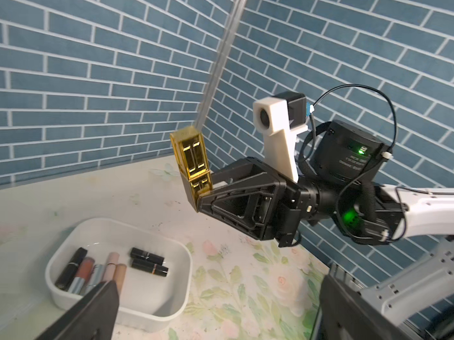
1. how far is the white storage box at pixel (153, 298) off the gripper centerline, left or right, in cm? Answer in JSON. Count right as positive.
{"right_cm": -13.2}
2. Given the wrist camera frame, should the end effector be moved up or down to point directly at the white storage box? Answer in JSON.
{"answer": "down"}
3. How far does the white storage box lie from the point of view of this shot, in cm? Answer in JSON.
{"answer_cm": 44.0}
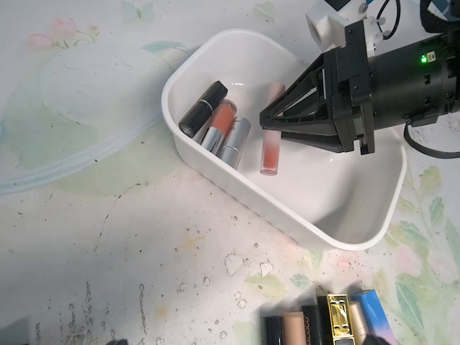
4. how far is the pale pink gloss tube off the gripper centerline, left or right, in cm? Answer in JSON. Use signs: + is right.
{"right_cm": 2.7}
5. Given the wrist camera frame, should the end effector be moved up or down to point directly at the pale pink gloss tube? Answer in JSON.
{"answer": "up"}
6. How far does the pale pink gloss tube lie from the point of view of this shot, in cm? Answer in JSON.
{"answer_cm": 25.5}
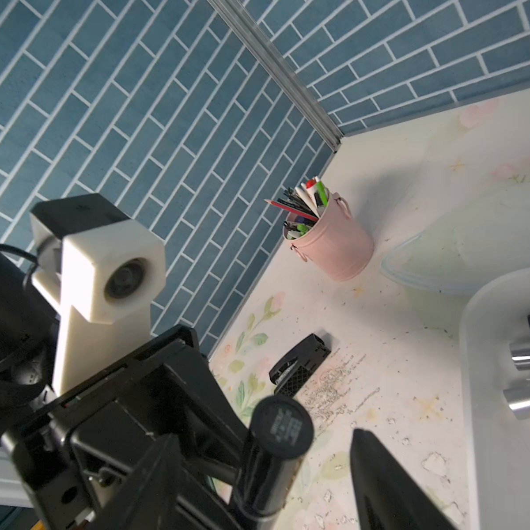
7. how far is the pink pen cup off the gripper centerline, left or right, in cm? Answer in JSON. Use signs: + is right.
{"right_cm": 11.7}
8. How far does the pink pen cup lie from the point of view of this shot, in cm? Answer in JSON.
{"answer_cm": 44.7}
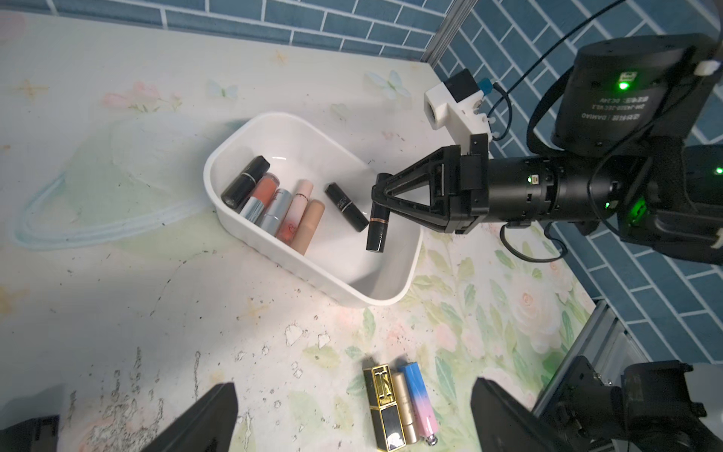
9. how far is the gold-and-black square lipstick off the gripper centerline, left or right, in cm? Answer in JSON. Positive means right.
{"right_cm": 2.7}
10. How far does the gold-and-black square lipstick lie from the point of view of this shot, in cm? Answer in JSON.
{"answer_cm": 28.0}
